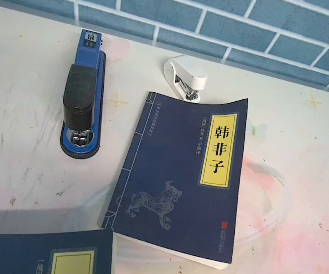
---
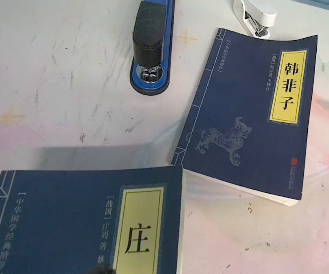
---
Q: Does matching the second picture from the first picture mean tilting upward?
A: No
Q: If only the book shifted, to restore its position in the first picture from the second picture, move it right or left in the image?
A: Left
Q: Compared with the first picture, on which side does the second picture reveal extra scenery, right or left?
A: Left
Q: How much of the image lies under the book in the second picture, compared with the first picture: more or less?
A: More
